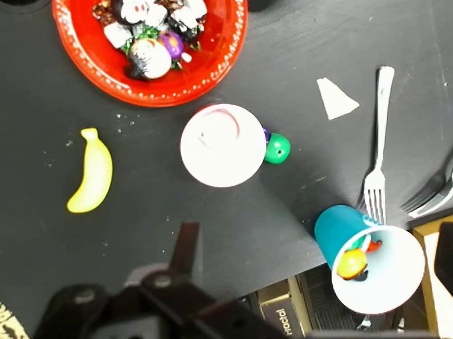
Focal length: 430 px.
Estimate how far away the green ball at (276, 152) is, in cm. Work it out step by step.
Real span ≈ 3.2 cm
Edge pixels: (272, 163), (283, 136)
Span in pixels = √((283 − 272)² + (163 − 136)²) = 29 px
Distance from the camera = focal length × real span / span in pixels = 430 × 3.2 / 29 = 47.4 cm
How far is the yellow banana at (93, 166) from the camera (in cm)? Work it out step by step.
Real span ≈ 8.2 cm
Edge pixels: (85, 212), (99, 139)
Span in pixels = √((99 − 85)² + (212 − 139)²) = 74 px
Distance from the camera = focal length × real span / span in pixels = 430 × 8.2 / 74 = 47.6 cm
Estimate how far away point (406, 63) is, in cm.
50.5
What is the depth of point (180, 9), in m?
0.428
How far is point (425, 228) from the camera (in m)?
0.565
